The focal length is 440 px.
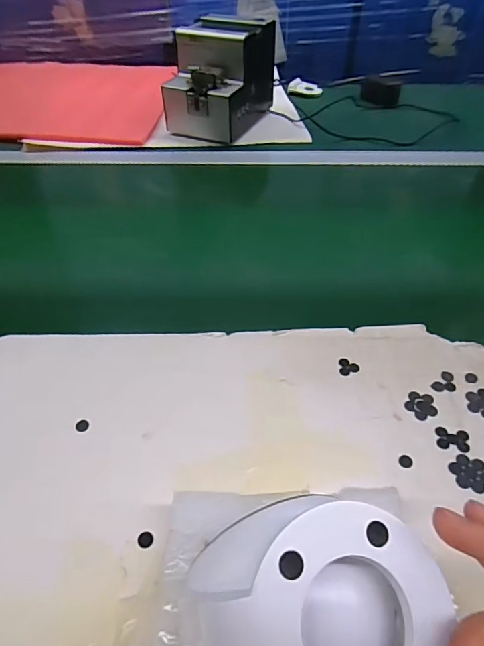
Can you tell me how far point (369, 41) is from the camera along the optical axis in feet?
3.249

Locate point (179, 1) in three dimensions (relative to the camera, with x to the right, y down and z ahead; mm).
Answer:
(-135, -691, 943)

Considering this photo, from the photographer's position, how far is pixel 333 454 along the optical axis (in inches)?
13.64

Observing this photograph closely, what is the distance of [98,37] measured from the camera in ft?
3.259

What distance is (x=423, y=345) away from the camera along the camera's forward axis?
0.413 meters

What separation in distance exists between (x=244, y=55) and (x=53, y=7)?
55.0 cm

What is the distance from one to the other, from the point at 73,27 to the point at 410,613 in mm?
1194

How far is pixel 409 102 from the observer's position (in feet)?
2.832

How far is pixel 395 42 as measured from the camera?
1000mm

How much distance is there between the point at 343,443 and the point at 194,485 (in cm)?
12.2

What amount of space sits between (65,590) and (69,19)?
1.110 m

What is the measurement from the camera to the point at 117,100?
90.8 cm

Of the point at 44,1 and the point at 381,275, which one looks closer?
the point at 44,1

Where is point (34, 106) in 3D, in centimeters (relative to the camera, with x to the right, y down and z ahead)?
(-41.7, -43.5, 88.2)

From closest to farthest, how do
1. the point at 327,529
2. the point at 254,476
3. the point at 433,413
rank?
the point at 327,529 → the point at 254,476 → the point at 433,413

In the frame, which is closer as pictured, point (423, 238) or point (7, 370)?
point (7, 370)

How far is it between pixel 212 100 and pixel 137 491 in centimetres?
60.8

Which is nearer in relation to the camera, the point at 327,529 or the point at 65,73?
the point at 327,529

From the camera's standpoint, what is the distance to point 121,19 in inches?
38.18

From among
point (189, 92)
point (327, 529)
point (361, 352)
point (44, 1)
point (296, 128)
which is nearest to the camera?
point (327, 529)

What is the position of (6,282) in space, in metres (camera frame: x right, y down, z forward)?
(-0.542, -0.093, 1.008)

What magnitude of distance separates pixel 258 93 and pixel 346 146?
0.591ft

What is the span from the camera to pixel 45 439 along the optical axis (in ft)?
1.141
